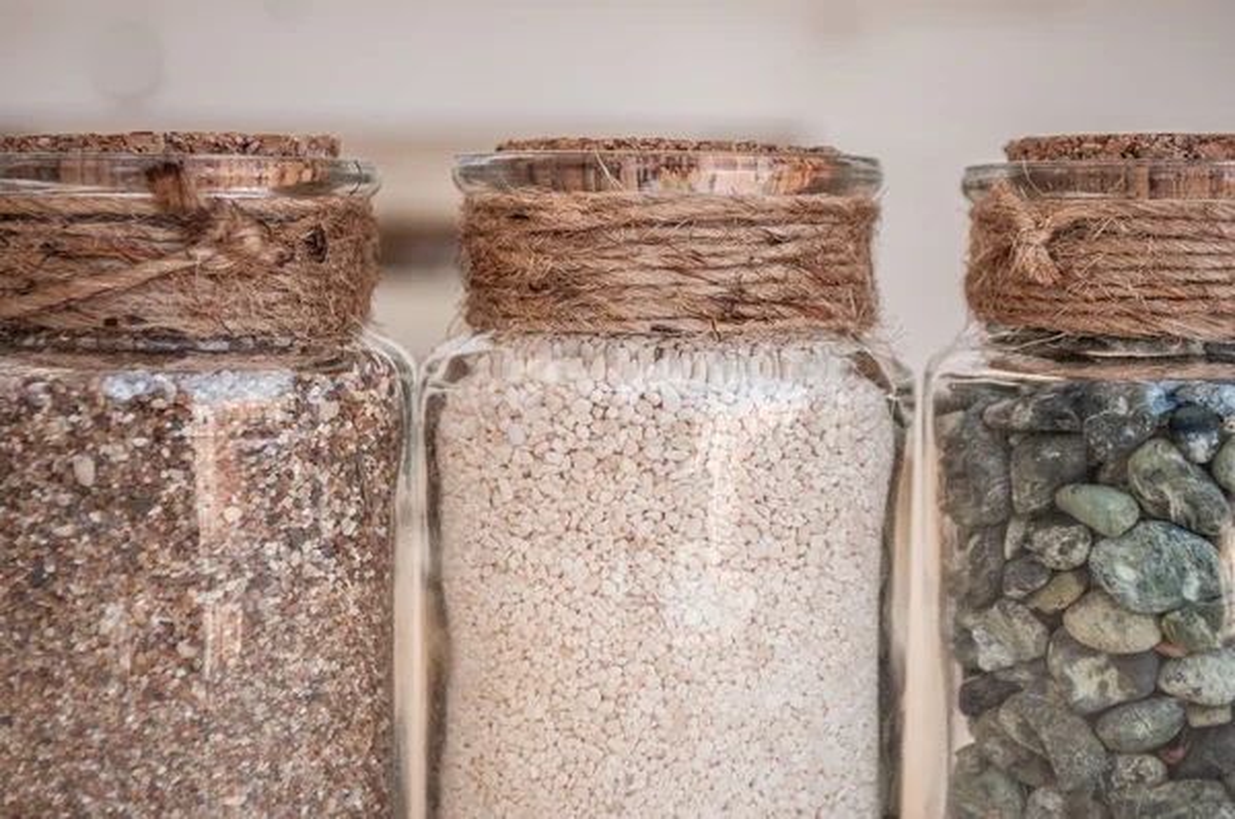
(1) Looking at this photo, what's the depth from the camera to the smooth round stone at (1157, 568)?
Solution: around 318 millimeters
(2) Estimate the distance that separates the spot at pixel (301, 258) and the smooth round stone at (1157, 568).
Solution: around 137 millimeters
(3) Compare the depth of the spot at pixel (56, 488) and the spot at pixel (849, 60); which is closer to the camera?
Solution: the spot at pixel (56, 488)
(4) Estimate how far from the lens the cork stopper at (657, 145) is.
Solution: around 341 millimeters
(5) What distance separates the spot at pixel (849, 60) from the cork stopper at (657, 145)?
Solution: around 83 millimeters
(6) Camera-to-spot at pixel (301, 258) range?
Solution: around 333 millimeters
